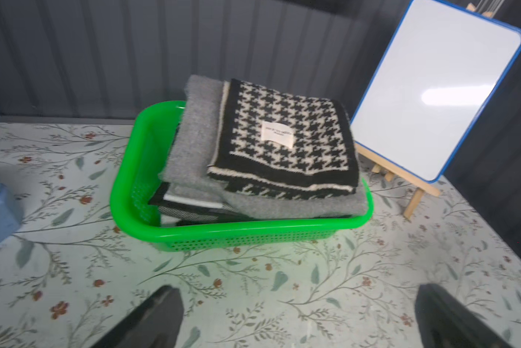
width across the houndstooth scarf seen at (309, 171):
7.4 in
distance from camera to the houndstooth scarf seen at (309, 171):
13.3 in
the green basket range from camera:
13.4 in
